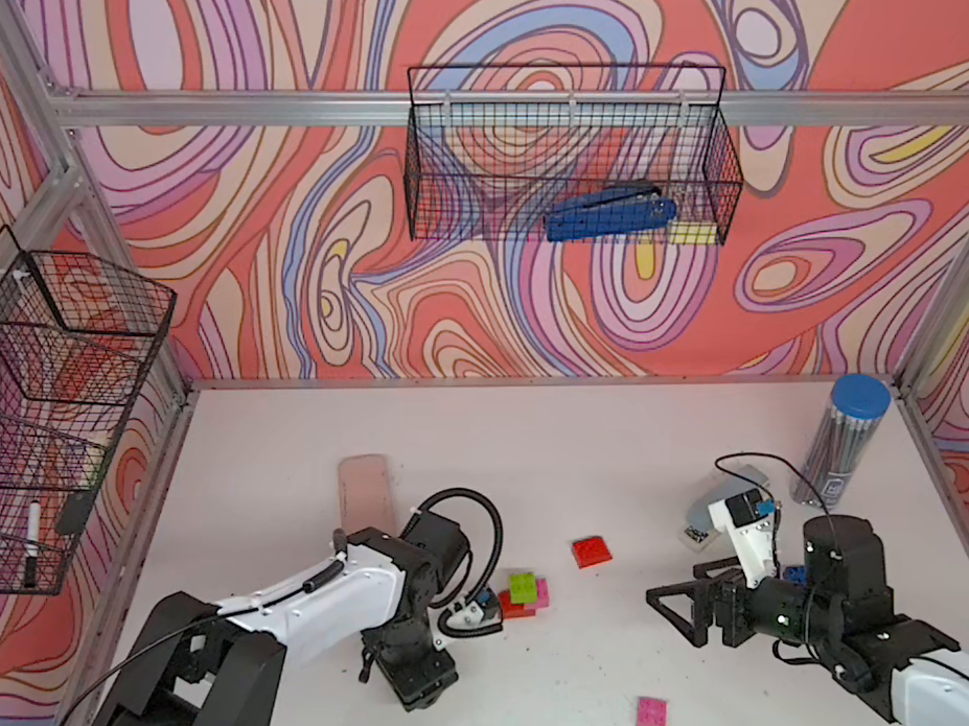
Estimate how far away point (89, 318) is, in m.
1.004
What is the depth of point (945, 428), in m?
1.188
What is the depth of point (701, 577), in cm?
86.2
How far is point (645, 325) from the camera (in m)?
1.192
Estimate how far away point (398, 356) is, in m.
1.230
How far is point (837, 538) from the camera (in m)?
0.668
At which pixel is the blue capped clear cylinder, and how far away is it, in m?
(860, 400), 0.929 m
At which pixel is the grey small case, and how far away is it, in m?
(691, 537), 1.029 m
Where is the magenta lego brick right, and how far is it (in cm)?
(653, 715), 87.4 cm
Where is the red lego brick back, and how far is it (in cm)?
(590, 552), 100.4 cm
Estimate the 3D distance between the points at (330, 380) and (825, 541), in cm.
84.5
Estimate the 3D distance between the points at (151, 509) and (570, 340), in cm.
67.5
